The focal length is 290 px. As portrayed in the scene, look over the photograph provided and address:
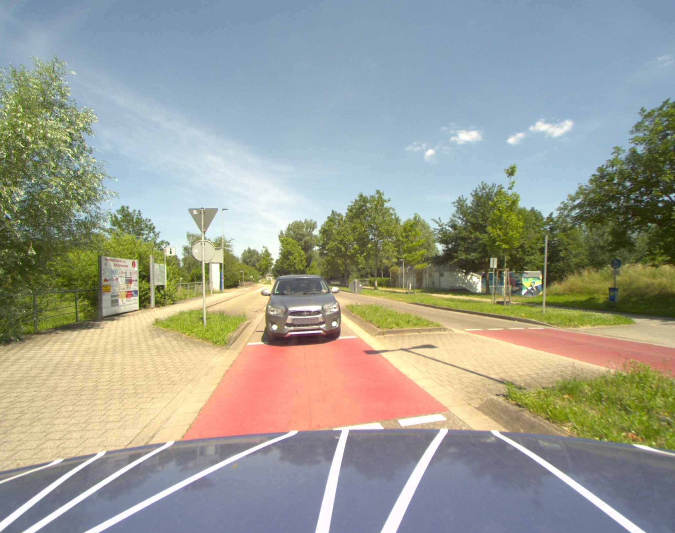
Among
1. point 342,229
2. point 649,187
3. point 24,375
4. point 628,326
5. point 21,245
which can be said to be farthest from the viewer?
point 342,229

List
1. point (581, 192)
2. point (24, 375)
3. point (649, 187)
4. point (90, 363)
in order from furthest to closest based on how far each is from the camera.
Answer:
point (581, 192), point (649, 187), point (90, 363), point (24, 375)

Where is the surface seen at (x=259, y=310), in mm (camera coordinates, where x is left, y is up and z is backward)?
(3832, -2227, -14554)

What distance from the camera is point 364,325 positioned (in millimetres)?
8721

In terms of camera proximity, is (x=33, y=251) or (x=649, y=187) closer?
(x=33, y=251)

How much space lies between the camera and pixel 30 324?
7766 mm

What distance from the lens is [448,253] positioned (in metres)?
31.3

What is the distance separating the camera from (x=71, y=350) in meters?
6.49

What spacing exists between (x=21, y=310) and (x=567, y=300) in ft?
88.7

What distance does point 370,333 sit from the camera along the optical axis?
779 cm

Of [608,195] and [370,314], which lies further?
[608,195]

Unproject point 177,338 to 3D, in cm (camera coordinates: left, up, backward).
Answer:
(419, -191, -771)

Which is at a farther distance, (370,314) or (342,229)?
(342,229)

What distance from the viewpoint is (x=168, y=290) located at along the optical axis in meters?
14.5

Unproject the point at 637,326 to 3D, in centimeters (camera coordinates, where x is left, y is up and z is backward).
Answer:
(-1094, -218, -1014)

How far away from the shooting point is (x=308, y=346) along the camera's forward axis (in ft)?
22.8

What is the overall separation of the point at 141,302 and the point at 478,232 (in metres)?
28.6

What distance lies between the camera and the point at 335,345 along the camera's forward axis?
705 cm

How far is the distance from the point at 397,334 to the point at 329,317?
197 centimetres

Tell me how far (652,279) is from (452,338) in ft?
65.6

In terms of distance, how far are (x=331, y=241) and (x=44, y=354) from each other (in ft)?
139

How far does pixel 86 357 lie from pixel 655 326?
57.5ft

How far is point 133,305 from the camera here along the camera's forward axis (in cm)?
1195
